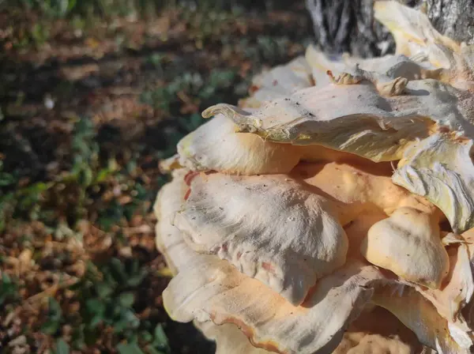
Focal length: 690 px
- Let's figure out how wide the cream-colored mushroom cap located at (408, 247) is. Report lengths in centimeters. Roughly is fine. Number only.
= 5
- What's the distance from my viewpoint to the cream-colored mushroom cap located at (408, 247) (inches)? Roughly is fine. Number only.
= 15
